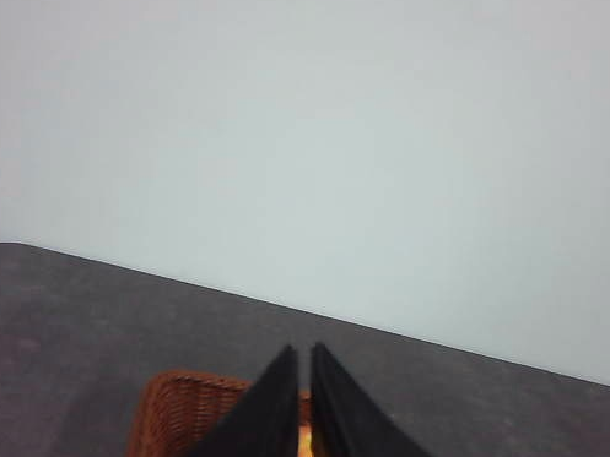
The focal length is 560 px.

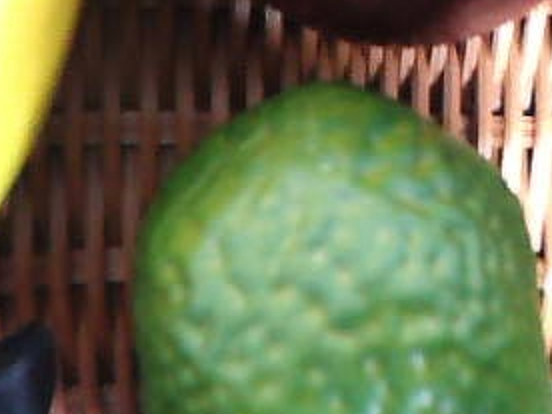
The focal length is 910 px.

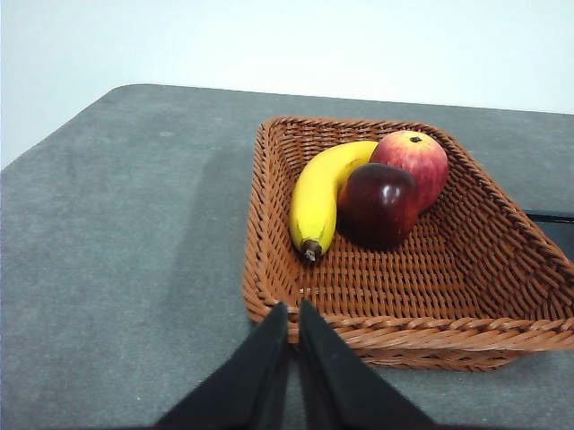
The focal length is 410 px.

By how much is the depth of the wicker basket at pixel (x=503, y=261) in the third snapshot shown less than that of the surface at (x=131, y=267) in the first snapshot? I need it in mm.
504 mm
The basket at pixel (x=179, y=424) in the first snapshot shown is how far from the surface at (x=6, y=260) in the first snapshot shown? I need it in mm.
371 mm
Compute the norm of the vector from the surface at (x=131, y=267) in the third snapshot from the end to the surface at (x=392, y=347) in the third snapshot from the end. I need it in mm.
388 mm
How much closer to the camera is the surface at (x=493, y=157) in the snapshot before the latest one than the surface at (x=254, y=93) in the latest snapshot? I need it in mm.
553 mm
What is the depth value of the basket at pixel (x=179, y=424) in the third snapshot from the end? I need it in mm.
487 mm
